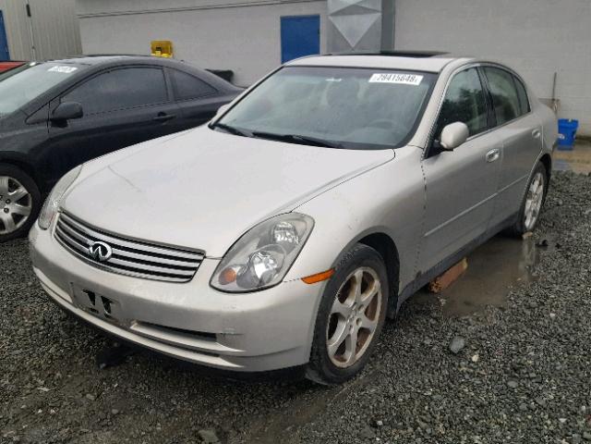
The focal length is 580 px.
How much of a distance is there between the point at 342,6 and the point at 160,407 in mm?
8830

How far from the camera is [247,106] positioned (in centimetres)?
408

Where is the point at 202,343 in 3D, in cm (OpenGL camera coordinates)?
(-39, -51, -244)

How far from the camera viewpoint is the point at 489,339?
3.36 meters

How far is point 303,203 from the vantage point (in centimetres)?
266

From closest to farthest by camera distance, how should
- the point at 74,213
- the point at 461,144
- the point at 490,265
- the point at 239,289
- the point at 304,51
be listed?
the point at 239,289 < the point at 74,213 < the point at 461,144 < the point at 490,265 < the point at 304,51

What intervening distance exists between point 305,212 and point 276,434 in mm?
986

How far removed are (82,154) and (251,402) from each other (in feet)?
10.6

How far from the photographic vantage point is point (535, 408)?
2723mm

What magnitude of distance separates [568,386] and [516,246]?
220 cm

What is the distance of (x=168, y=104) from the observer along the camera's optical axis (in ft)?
18.9

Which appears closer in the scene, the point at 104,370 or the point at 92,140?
the point at 104,370

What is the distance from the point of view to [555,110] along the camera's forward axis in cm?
927

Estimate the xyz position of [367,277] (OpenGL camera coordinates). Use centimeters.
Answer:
(36, -28, -289)

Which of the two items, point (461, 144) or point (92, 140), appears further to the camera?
point (92, 140)

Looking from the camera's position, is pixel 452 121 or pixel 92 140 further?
pixel 92 140

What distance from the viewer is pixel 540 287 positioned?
4.07 meters

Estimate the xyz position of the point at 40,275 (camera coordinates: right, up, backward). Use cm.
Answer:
(-133, -28, -304)

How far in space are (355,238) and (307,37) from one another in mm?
9245

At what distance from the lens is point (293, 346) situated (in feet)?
8.15

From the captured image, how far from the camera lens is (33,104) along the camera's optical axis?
16.3 ft

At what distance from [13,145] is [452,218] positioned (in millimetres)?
3508

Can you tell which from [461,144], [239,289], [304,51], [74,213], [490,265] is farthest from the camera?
[304,51]
